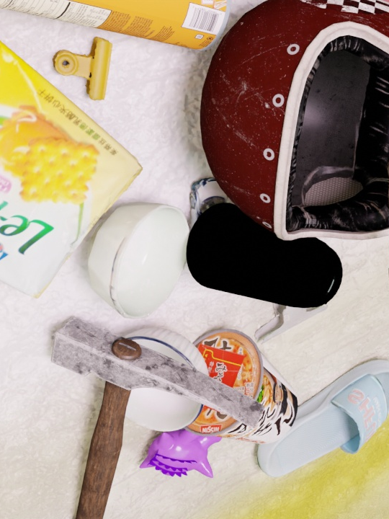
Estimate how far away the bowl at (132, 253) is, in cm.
64.4
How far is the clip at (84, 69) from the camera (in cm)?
57.6
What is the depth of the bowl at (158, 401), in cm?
72.1
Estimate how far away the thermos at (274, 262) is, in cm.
72.2
